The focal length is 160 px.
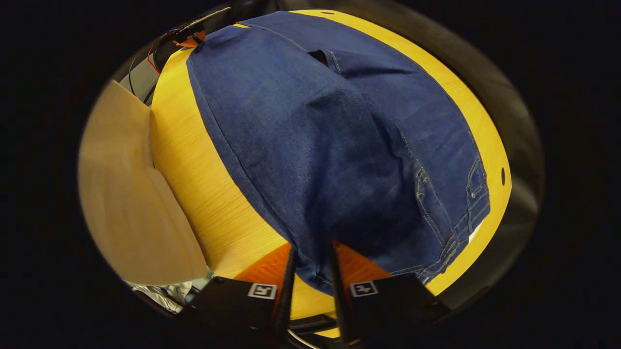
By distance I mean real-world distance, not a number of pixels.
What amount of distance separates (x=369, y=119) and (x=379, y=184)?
0.067 metres

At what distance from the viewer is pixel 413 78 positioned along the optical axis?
131 mm

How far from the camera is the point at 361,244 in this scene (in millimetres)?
127

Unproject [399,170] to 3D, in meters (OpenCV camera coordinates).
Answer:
(0.084, -0.008, 0.131)

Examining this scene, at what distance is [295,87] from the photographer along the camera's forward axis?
12.2 cm

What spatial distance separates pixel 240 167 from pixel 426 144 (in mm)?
192

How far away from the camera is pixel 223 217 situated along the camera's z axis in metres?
0.143

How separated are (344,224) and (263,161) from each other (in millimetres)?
93

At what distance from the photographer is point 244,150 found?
5.01 inches

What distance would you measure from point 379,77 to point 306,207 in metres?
0.178

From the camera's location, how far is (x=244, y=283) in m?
0.064

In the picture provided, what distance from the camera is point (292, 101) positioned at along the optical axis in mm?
121

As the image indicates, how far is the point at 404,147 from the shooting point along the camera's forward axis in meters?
0.130

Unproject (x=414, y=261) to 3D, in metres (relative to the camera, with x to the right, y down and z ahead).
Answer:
(0.118, 0.106, 0.123)

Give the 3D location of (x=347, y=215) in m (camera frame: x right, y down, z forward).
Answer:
(0.032, 0.036, 0.129)

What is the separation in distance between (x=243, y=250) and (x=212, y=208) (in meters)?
0.063

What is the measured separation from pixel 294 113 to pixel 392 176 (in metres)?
0.108

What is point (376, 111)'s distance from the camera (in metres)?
0.127
